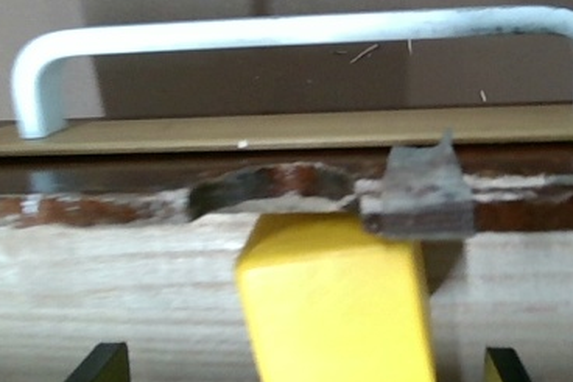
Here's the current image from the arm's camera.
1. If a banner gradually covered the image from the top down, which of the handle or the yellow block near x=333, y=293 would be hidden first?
The handle
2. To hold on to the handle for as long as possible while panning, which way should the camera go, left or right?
Left
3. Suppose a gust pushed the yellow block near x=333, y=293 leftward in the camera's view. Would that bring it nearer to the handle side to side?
Yes
